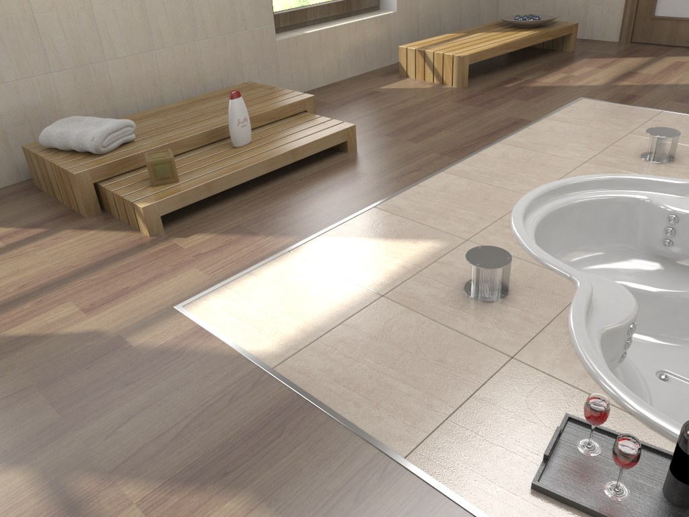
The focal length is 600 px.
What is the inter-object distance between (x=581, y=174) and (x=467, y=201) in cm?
62

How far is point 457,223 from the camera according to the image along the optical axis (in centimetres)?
246

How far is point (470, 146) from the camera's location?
10.5ft

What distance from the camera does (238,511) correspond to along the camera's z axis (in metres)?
1.34

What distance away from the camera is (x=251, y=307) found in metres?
2.03

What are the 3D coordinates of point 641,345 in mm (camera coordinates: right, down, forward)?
(1347, 392, 2705)

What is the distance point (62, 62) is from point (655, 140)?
3.02m

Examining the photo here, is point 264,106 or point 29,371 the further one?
point 264,106

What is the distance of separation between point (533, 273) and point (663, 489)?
36.0 inches

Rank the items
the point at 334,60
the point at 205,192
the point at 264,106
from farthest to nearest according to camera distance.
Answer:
the point at 334,60
the point at 264,106
the point at 205,192

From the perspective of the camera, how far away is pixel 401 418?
1.55 m

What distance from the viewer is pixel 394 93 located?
4.19 m

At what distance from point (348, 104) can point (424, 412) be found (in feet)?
9.45

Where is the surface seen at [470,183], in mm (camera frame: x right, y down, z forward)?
(592, -352, 2798)

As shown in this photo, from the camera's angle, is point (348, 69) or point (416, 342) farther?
point (348, 69)

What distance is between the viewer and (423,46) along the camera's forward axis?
445 centimetres

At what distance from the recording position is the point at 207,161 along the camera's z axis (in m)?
2.88

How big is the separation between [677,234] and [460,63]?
6.83ft

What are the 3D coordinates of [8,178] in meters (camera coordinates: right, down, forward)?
(-1.76, -0.42, 3.12)

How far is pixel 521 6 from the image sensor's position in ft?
18.5

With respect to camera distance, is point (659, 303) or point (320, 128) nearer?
point (659, 303)

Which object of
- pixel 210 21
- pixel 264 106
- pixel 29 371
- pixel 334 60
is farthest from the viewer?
pixel 334 60

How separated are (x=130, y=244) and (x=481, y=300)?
1.45m
